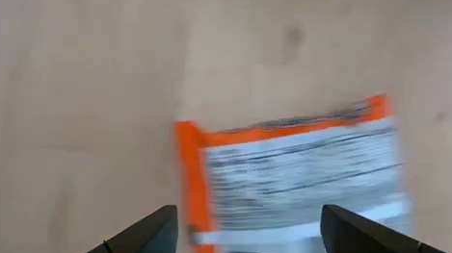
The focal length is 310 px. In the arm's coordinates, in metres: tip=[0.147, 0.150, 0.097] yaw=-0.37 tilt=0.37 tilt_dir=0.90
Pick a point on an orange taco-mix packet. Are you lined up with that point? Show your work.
Orange taco-mix packet: pixel (239, 227)
Going straight down, the gripper lands at: (220, 193)
Offset right in the image: about 0.011 m
Offset up in the image: about -0.020 m
Image right, in the arm's axes = (cos(yaw), sin(yaw)) = (cos(-0.37), sin(-0.37)) = (0.932, -0.362)
Image up, in the arm's axes = (-sin(yaw), cos(yaw)) = (0.362, 0.932)
Move = offset right * image right + offset up * image up = 0.011 * (0.932, -0.362) + (-0.020) * (0.362, 0.932) = (0.003, -0.023) m
Target = tip + move = (0.147, 0.150) + (0.003, -0.023) = (0.150, 0.127) m
Length of the move = sqrt(0.003^2 + (-0.023)^2) = 0.023 m
Lined up (within 0.02 m)? 0.023 >= 0.02, so no
